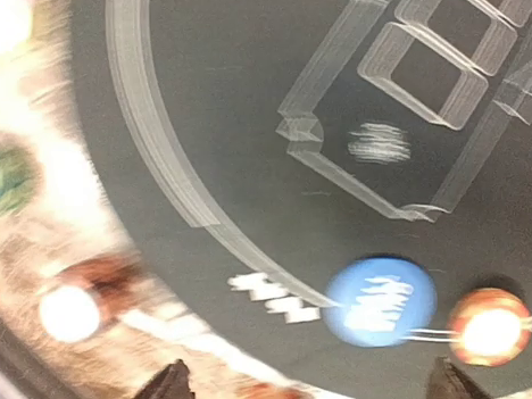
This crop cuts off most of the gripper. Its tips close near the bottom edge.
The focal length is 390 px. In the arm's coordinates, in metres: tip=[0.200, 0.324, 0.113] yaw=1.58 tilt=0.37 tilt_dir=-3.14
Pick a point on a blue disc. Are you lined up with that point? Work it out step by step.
Blue disc: pixel (383, 296)
Going straight down, the gripper lands at: (310, 277)
Error right in the image: about 0.036 m
Error up in the image: about -0.009 m
Image right, in the arm's axes = (cos(yaw), sin(yaw)) = (cos(1.58), sin(1.58)) = (-0.009, 1.000)
Image up, in the arm's axes = (-sin(yaw), cos(yaw)) = (-1.000, -0.009)
Move = error right * image right + error up * image up = 0.036 * (-0.009, 1.000) + (-0.009) * (-1.000, -0.009) = (0.009, 0.036) m
Goal = tip + move = (0.200, 0.324) + (0.009, 0.036) = (0.209, 0.360) m
Distance to move = sqrt(0.009^2 + 0.036^2) = 0.037 m
Lined up (within 0.02 m)? 0.037 >= 0.02, so no
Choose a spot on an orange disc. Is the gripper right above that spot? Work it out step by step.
Orange disc: pixel (487, 324)
Going straight down, the gripper lands at: (310, 277)
Error right in the image: about 0.090 m
Error up in the image: about -0.024 m
Image right, in the arm's axes = (cos(yaw), sin(yaw)) = (cos(1.58), sin(1.58)) = (-0.009, 1.000)
Image up, in the arm's axes = (-sin(yaw), cos(yaw)) = (-1.000, -0.009)
Move = error right * image right + error up * image up = 0.090 * (-0.009, 1.000) + (-0.024) * (-1.000, -0.009) = (0.023, 0.090) m
Goal = tip + move = (0.200, 0.324) + (0.023, 0.090) = (0.223, 0.414) m
Distance to move = sqrt(0.023^2 + 0.090^2) = 0.093 m
Lined up (within 0.02 m)? 0.093 >= 0.02, so no
